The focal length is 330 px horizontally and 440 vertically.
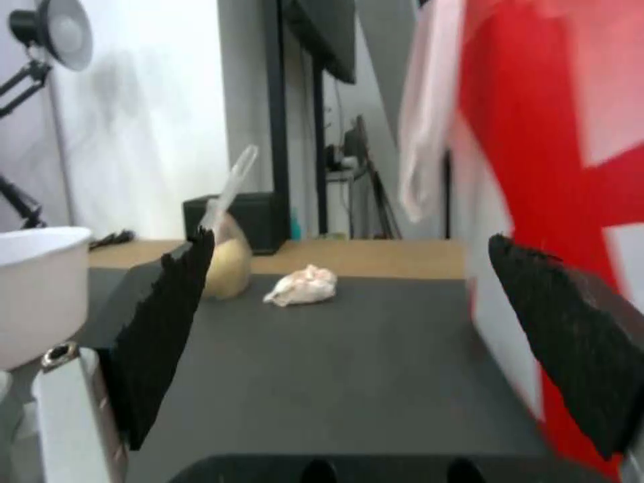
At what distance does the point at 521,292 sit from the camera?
10.4 centimetres

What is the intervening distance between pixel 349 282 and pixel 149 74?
0.722m

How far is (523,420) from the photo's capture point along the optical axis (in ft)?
0.824

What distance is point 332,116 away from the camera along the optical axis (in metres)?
2.854

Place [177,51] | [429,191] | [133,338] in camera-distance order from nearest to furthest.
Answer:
[133,338]
[429,191]
[177,51]

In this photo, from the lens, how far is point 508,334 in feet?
0.729

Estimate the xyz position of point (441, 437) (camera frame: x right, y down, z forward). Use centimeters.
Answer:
(9.0, 11.3, 24.3)

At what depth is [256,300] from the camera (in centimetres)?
48.7

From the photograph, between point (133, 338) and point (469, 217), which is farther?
point (469, 217)

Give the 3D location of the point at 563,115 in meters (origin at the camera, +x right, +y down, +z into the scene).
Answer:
(0.113, -0.042, 0.151)

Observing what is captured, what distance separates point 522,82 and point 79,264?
480 millimetres

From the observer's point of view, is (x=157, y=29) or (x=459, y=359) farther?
(x=157, y=29)

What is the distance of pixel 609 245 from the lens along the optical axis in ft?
0.459

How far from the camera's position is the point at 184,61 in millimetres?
842

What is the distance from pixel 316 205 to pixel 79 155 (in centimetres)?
89.2

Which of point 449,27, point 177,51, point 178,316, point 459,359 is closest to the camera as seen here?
point 178,316

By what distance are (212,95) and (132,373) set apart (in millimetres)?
854

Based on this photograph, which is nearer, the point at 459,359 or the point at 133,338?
the point at 133,338

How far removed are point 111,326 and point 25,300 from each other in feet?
1.223

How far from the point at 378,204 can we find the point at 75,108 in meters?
2.349

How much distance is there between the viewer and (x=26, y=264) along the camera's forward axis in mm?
333

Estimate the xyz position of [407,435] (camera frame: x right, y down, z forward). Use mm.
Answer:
(65, 114, 247)

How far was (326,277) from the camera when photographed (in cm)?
48.1
